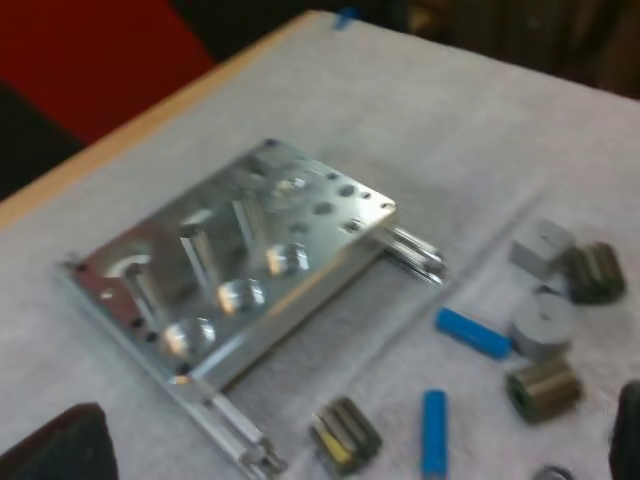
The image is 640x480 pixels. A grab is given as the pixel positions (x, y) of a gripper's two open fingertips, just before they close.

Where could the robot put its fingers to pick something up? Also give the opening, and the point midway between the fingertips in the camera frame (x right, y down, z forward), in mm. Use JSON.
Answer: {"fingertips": [[224, 232], [276, 208]], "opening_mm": 50, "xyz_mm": [-70, -27, 525]}

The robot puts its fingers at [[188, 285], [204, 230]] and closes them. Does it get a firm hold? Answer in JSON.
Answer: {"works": true}

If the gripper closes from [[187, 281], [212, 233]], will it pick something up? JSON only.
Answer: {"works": true}

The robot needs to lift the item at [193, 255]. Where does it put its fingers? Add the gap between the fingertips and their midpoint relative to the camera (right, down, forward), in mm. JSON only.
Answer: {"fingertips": [[179, 266], [223, 247]], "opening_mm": 39, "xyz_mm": [-108, 5, 504]}

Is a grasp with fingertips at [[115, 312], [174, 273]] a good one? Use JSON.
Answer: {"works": true}

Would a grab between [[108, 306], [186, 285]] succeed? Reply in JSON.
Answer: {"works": true}

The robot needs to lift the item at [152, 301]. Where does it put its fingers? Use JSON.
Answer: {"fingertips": [[124, 309], [171, 282]]}

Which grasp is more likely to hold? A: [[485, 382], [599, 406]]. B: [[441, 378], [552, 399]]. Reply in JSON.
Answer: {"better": "A", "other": "finger_hits_object"}

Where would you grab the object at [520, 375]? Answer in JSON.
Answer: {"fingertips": [[503, 409], [582, 378]]}

